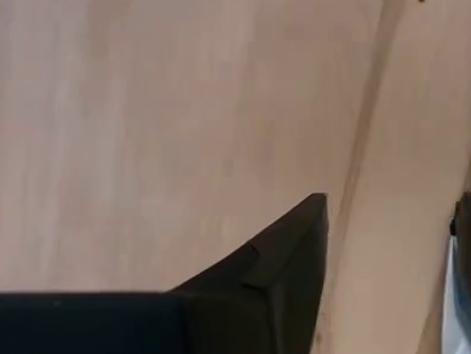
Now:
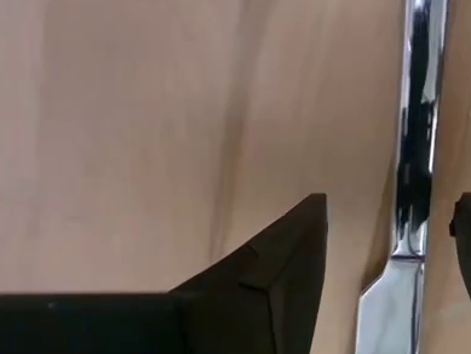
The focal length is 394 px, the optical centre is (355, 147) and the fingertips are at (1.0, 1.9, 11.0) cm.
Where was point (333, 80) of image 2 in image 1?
[440, 76]
